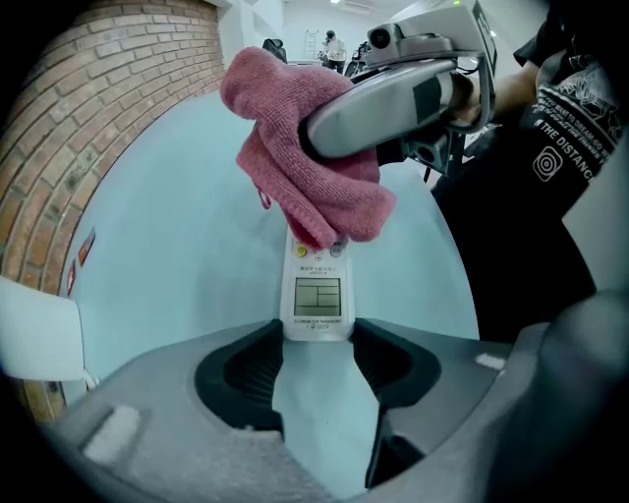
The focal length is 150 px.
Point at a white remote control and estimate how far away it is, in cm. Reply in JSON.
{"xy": [317, 287], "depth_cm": 7.5}
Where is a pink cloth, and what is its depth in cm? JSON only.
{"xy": [328, 201], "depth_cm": 9.6}
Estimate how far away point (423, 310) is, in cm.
11.1
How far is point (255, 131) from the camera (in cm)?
7.5
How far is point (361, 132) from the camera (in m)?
0.07
